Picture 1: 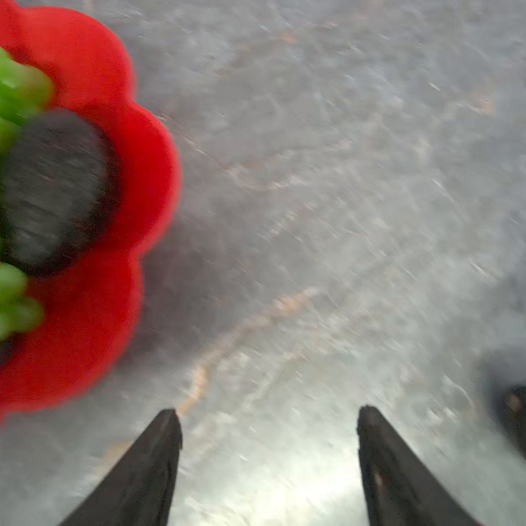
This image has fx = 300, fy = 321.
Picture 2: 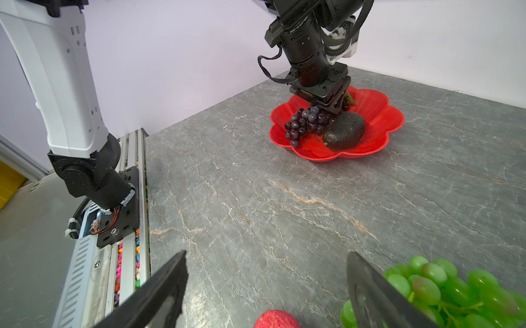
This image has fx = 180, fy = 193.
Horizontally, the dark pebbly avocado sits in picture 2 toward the right.
